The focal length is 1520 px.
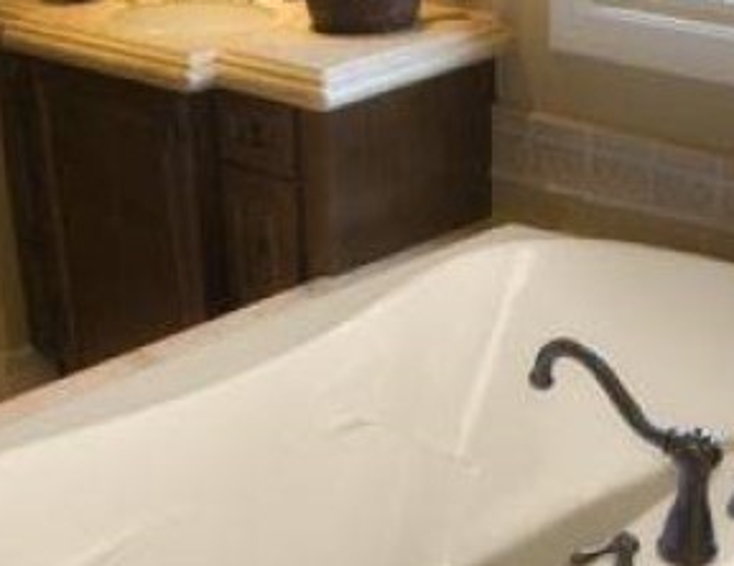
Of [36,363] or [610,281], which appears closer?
[610,281]

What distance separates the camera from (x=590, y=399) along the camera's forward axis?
8.03ft

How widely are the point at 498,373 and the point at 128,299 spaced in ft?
3.00

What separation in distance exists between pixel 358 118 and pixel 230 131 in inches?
10.0

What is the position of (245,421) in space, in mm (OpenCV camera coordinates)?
(-177, 204, 2211)

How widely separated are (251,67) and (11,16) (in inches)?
26.0

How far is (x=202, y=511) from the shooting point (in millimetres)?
2136

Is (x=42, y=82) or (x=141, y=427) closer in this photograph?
(x=141, y=427)

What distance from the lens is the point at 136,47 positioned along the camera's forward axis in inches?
112

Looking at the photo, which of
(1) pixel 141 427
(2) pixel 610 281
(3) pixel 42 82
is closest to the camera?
(1) pixel 141 427

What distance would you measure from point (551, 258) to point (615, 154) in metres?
0.31

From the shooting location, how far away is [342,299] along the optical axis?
2442 mm

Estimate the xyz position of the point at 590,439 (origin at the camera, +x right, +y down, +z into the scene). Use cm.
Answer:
(36, 25, 245)

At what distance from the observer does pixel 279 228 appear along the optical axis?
9.19 feet

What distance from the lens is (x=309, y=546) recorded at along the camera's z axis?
89.2 inches

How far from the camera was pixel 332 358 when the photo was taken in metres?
2.34

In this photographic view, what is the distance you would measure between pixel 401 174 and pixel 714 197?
0.57m

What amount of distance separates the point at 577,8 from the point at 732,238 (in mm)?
505

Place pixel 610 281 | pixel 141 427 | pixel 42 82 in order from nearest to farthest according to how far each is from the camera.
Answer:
pixel 141 427 → pixel 610 281 → pixel 42 82

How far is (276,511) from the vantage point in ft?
7.29

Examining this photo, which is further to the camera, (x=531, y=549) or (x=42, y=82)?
(x=42, y=82)

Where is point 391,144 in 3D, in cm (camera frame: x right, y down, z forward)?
(4, -25, 280)

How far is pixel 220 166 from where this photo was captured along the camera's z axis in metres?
2.86
